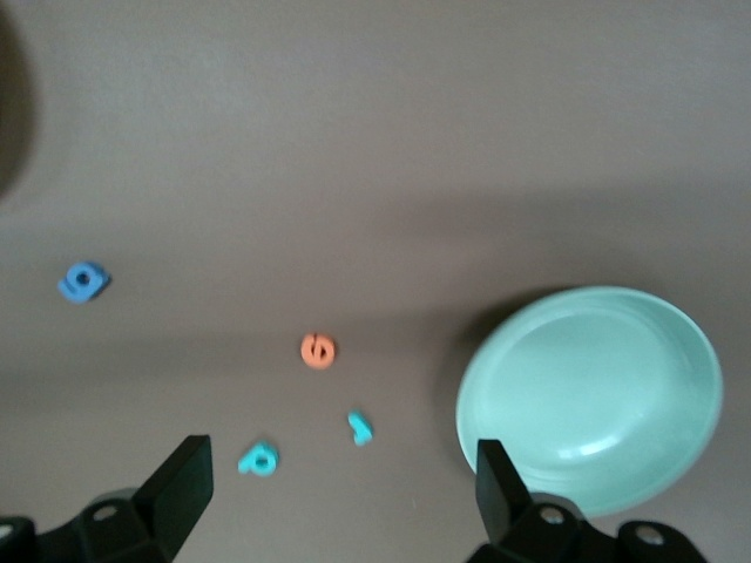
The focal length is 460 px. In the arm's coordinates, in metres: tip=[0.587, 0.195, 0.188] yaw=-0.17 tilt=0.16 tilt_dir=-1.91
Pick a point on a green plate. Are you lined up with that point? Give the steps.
Green plate: at (595, 386)
Going straight down, the gripper lands at: (367, 294)
Offset right in the picture ≈ 0.180 m
Offset up in the picture ≈ -0.078 m
Picture right, in the arm's axes = (cos(yaw), sin(yaw)) = (cos(-0.17), sin(-0.17)) = (0.986, -0.169)
Picture up, in the arm's axes = (-sin(yaw), cos(yaw)) = (0.169, 0.986)
Move = offset right · picture right + offset up · picture up = 0.180 · (0.986, -0.169) + (-0.078) · (0.169, 0.986) = (0.164, -0.107) m
Target = tip + move = (0.587, 0.195) + (0.164, -0.107) = (0.751, 0.088) m
Length of the move = √(0.164² + (-0.107)²) = 0.196 m
Lined up (within 0.02 m)? 0.196 ≥ 0.02, so no
